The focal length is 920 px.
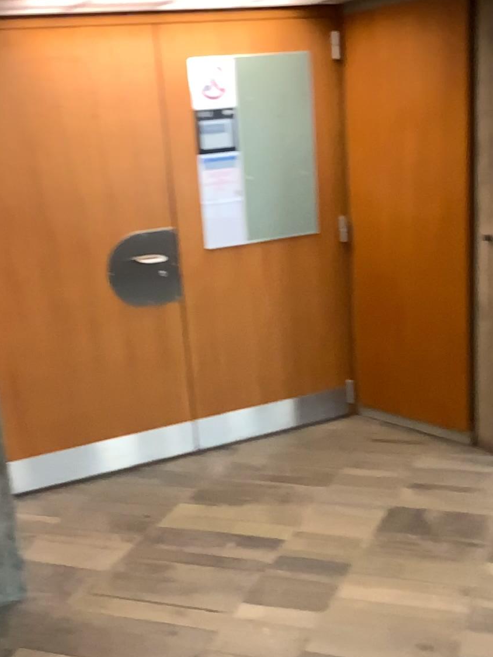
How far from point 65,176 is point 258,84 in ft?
3.48

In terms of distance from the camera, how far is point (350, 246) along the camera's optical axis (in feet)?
15.9

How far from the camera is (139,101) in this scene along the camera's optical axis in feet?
14.0

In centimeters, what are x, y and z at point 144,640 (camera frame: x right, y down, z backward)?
(-33, 101, -294)

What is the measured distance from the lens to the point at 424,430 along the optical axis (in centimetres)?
465

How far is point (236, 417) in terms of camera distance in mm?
4803

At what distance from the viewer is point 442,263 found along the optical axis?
4362 millimetres

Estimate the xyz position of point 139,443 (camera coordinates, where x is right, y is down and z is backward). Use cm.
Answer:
(-53, 57, -456)

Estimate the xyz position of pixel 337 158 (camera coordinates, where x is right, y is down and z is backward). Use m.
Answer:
(0.46, -0.86, -4.81)

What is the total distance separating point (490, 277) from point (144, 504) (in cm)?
185

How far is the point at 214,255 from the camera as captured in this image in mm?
4584

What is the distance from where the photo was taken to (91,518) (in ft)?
13.0

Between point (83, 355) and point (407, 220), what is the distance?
168cm

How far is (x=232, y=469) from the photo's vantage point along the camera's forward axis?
4414mm

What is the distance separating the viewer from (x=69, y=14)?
403cm
